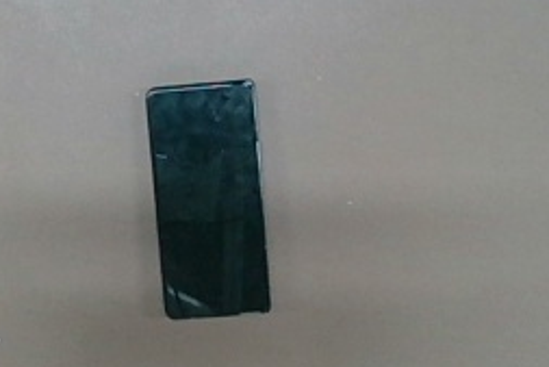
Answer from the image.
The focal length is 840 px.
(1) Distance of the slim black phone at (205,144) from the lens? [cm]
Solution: 55.4 centimetres
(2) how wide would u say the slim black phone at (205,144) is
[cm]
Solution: 6.9 centimetres
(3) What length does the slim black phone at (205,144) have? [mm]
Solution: 154 millimetres
